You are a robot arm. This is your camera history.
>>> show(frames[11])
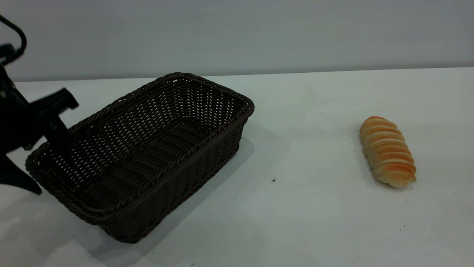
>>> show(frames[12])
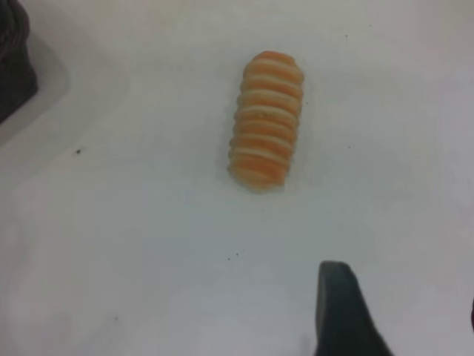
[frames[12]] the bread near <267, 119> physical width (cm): 6
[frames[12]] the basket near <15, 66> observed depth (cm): 43
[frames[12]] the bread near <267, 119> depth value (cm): 42
